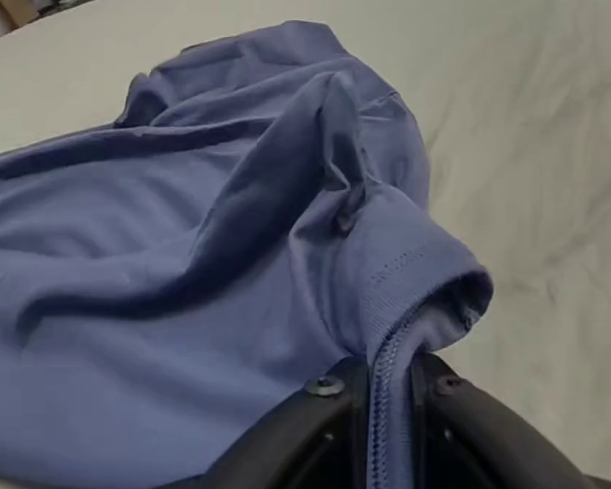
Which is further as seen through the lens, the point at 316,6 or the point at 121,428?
the point at 316,6

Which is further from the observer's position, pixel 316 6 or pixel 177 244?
pixel 316 6

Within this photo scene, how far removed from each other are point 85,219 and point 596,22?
1.566ft

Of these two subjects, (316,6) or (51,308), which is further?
(316,6)

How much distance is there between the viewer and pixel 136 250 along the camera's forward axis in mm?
177

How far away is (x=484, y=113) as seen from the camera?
258 millimetres

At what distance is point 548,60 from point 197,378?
1.125 feet

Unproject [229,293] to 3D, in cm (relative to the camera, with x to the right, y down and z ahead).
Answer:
(-2.8, 1.8, 15.5)

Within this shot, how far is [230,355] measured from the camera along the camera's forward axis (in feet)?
0.461

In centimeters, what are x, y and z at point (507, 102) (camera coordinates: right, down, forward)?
(14.2, -10.0, 26.0)

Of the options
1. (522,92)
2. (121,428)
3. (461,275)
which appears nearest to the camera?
(461,275)

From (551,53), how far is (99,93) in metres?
0.474

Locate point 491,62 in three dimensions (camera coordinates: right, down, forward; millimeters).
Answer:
(151, -150, 299)

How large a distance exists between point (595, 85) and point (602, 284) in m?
0.188

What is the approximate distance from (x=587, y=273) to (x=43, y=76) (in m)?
0.721

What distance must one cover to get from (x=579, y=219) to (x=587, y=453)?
121 mm

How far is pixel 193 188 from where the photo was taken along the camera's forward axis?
19.2 cm

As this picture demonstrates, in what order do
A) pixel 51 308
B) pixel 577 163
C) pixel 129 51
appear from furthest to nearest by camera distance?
pixel 129 51, pixel 577 163, pixel 51 308

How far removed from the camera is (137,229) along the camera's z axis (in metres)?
0.185

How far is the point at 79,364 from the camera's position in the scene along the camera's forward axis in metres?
0.148

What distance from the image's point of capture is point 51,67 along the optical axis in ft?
1.865

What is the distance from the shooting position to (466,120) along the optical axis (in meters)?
0.258

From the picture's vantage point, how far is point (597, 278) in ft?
0.540
